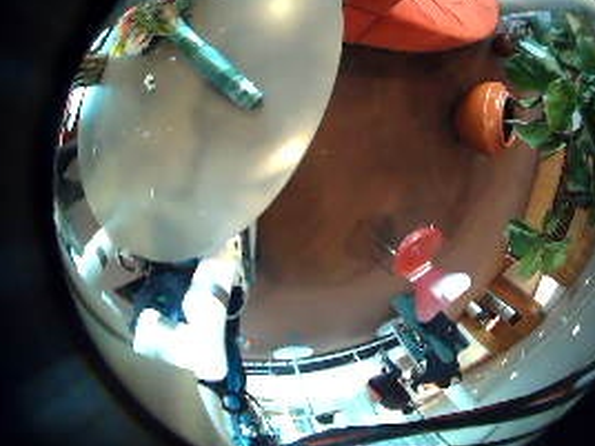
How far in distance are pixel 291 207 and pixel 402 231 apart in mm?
1072

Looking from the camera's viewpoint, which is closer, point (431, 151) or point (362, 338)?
point (431, 151)

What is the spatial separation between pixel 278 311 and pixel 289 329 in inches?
17.53

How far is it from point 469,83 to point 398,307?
2806 millimetres

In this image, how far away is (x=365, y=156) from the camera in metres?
1.01

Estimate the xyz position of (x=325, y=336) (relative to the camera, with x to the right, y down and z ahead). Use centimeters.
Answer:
(28.1, 163.1, 220.3)

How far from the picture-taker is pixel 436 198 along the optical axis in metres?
1.24

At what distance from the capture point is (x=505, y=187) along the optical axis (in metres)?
1.29

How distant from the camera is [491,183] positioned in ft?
3.98

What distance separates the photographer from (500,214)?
5.217 feet

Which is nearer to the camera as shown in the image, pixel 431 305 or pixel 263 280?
pixel 431 305

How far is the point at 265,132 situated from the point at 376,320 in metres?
2.83

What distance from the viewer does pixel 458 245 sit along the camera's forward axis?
1.69 meters

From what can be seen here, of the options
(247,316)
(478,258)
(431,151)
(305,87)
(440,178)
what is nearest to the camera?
(305,87)

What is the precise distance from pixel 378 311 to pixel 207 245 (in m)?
2.45

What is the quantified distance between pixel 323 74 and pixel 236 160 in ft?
0.72

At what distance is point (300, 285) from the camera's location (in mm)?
1570

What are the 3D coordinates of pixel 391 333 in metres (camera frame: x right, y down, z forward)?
(1.611, 2.286, 2.659)

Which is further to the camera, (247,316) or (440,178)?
(247,316)

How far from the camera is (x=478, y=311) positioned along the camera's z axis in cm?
318.1

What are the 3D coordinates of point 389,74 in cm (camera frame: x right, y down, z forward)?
(54.8, -99.0, 70.4)

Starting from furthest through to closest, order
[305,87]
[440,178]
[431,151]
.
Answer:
1. [440,178]
2. [431,151]
3. [305,87]

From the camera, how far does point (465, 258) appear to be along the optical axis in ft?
6.27
